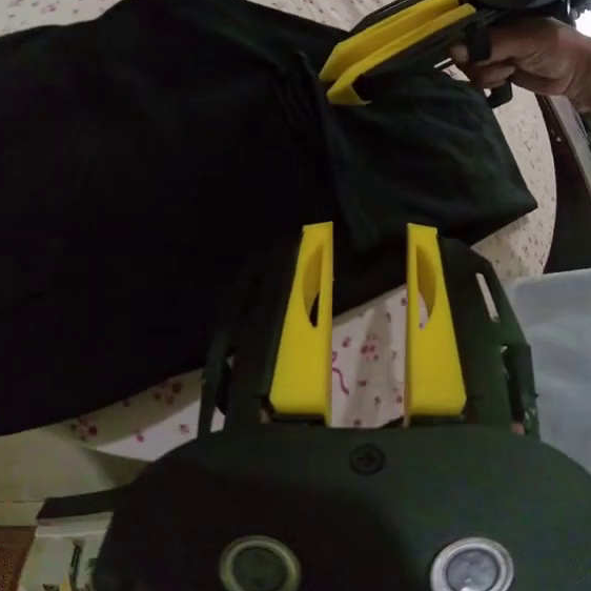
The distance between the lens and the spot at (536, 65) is 109 millimetres.
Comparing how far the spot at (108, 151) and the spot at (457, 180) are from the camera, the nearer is the spot at (108, 151).
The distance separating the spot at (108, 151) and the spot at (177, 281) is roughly 85 millimetres.
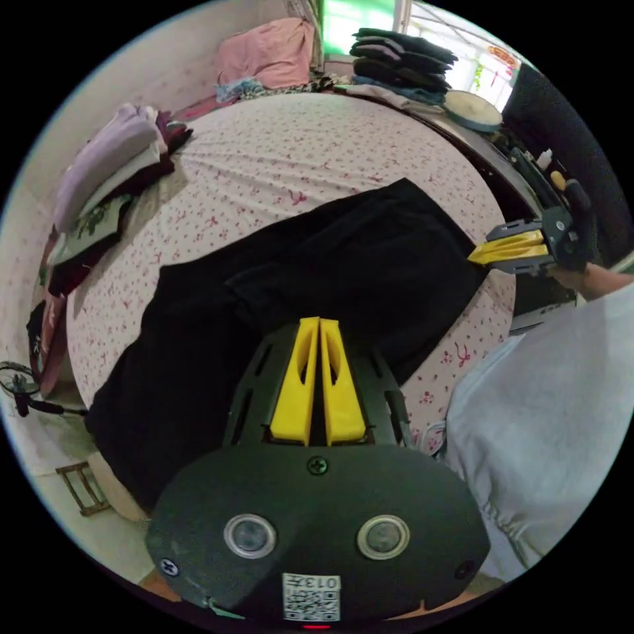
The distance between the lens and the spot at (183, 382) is 177 millimetres.
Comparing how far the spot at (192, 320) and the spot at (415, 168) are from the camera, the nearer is the spot at (192, 320).
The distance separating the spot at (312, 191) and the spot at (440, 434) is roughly 422 millimetres.
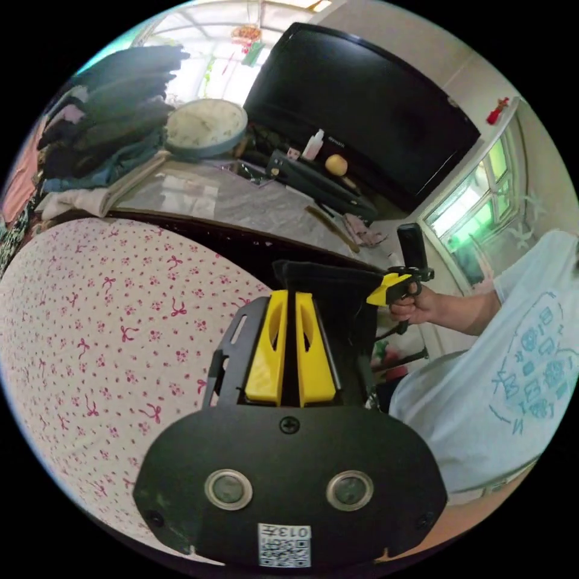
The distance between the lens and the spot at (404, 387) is 395 millimetres.
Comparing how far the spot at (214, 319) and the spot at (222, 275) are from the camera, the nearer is the spot at (214, 319).
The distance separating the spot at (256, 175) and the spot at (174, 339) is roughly 612 millimetres.
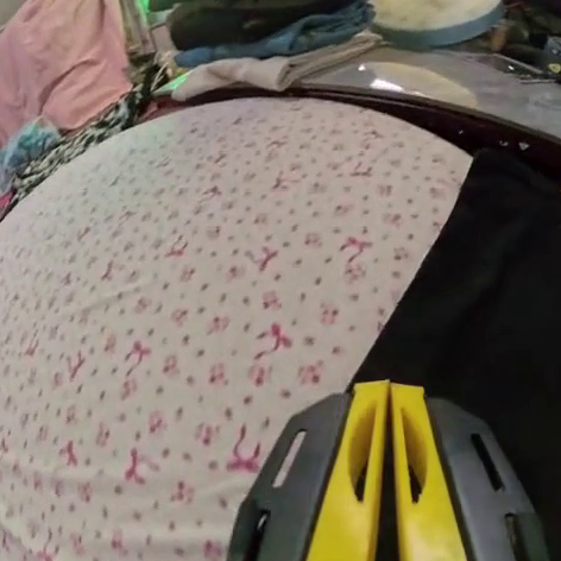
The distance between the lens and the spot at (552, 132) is 379 millimetres.
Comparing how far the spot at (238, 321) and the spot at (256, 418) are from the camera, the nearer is the spot at (256, 418).
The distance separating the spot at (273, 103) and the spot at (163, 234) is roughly 348 millimetres.
